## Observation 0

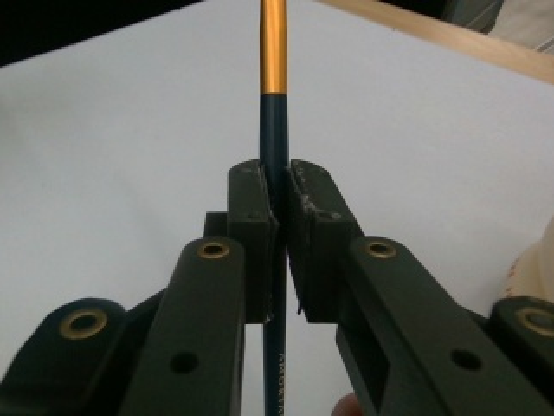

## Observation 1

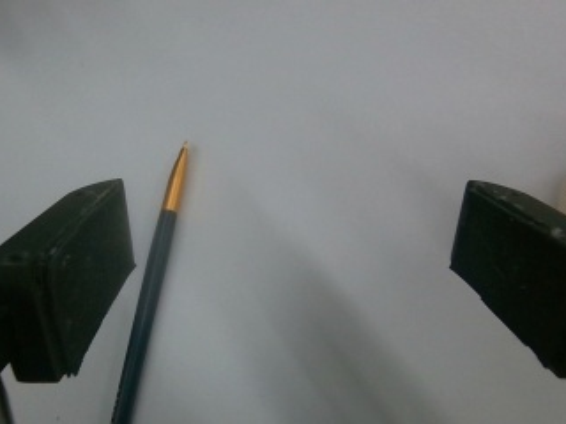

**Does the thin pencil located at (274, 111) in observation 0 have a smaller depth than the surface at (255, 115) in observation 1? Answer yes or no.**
Yes.

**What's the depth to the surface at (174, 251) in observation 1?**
16.0cm.

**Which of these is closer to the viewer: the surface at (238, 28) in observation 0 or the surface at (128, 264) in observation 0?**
The surface at (128, 264) in observation 0.

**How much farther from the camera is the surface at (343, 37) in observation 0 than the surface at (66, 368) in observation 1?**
29.9cm.

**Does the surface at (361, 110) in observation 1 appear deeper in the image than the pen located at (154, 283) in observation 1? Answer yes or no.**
Yes.

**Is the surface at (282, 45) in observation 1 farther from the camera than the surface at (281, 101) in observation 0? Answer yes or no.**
Yes.

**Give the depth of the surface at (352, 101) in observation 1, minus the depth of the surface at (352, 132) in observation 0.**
-6.4cm.

